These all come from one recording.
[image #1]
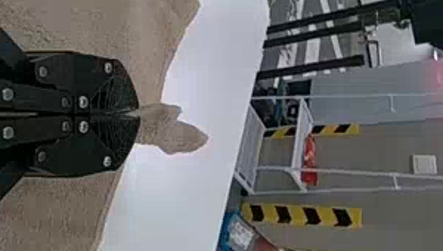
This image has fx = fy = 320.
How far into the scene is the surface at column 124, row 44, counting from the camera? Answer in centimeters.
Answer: roughly 33.9 centimeters
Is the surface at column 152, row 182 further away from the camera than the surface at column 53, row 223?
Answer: yep
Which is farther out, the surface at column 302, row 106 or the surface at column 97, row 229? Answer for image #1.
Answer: the surface at column 302, row 106
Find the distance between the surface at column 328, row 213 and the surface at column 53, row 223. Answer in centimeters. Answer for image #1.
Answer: roughly 192.4 centimeters
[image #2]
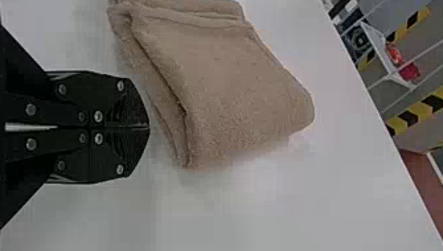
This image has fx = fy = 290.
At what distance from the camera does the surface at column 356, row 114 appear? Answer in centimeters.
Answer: roughly 45.9 centimeters
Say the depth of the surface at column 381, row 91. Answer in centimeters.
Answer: roughly 211.0 centimeters
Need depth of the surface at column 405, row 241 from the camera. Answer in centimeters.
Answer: roughly 34.4 centimeters
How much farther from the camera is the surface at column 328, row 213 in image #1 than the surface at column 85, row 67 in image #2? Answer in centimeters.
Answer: 168.7 centimeters
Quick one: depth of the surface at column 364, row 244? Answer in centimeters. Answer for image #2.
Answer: roughly 30.6 centimeters
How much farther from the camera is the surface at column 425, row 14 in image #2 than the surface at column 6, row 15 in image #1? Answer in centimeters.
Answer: 168.7 centimeters
